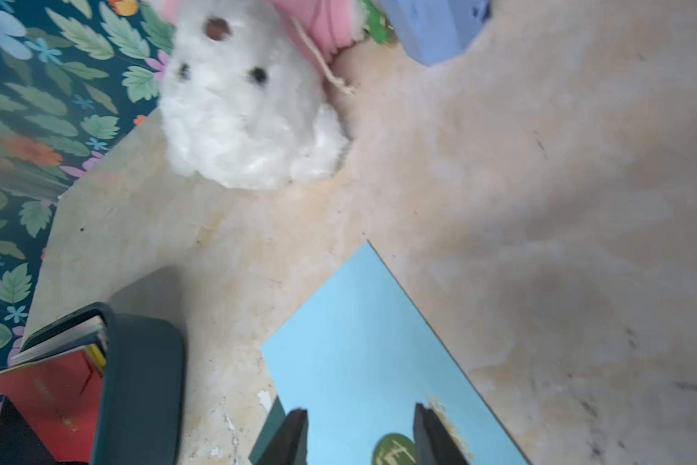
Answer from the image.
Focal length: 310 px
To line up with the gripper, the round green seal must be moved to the left in this image.
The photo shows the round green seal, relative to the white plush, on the right.
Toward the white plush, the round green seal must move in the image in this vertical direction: up.
